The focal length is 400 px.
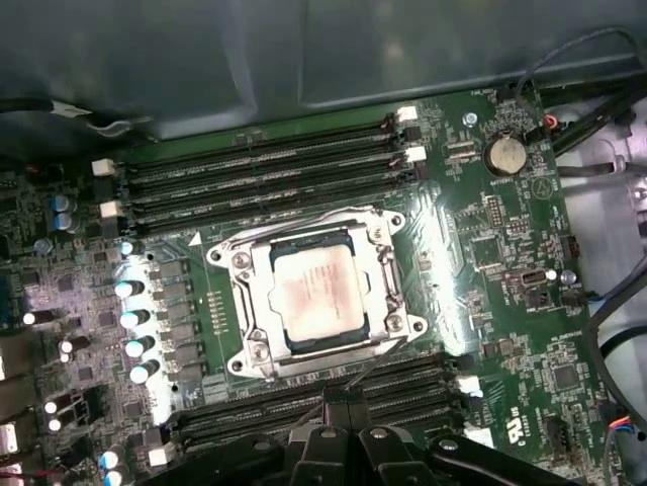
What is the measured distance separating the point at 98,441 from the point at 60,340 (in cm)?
5.2

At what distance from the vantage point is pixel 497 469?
3.79 inches

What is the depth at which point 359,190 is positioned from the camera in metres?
0.21

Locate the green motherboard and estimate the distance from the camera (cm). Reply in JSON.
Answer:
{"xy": [485, 263], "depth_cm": 21.3}

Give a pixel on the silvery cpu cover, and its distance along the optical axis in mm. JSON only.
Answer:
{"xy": [381, 265], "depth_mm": 203}

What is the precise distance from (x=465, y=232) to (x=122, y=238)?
6.85 inches

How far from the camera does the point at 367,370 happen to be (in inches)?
7.98

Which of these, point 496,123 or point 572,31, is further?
point 496,123

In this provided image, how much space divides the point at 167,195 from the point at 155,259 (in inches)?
1.28

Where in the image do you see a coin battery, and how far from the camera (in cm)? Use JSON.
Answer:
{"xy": [502, 154], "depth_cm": 21.2}

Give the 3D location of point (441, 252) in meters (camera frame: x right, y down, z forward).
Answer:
(0.063, 0.003, 0.212)

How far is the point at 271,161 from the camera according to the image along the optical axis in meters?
0.20

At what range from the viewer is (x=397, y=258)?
0.21 meters

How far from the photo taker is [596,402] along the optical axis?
0.702ft

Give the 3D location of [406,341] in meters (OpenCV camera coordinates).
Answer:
(0.044, 0.049, 0.206)

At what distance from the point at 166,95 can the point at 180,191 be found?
49 mm

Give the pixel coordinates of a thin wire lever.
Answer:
[373, 368]

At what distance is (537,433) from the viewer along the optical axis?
210mm

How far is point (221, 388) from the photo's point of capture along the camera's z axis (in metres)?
0.20

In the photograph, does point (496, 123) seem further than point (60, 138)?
Yes
